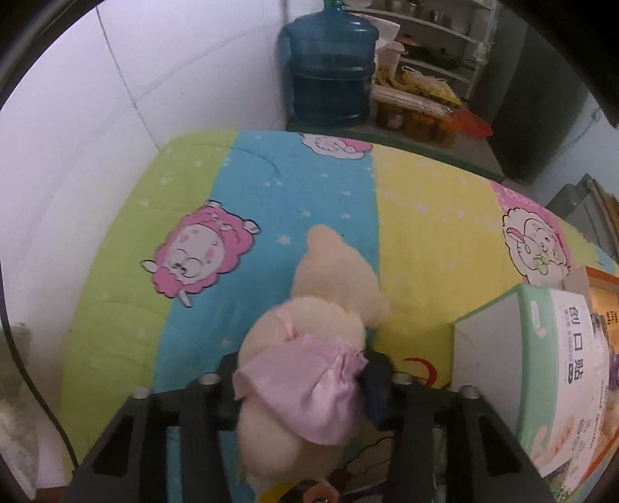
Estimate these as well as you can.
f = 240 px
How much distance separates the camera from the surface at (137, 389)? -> 6.3 cm from the camera.
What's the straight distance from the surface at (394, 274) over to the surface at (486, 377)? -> They're about 8.3 cm apart.
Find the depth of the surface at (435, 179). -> 17.4 cm from the camera.
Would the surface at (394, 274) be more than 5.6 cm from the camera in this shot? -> Yes.
